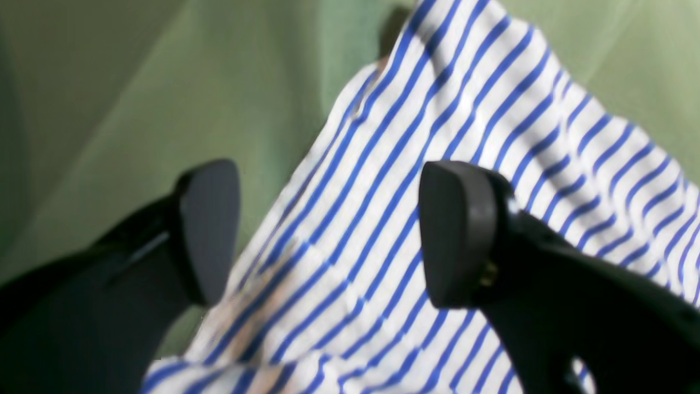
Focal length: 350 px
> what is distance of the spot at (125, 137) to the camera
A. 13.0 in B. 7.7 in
B
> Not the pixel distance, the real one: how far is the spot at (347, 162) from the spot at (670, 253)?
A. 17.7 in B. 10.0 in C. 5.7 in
B
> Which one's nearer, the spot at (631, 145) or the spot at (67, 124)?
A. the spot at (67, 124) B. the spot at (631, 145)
A
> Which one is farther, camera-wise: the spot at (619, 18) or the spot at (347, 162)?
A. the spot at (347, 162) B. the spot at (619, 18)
B
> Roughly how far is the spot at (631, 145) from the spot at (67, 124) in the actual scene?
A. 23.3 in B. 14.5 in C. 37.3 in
B
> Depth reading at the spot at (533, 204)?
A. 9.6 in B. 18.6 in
A
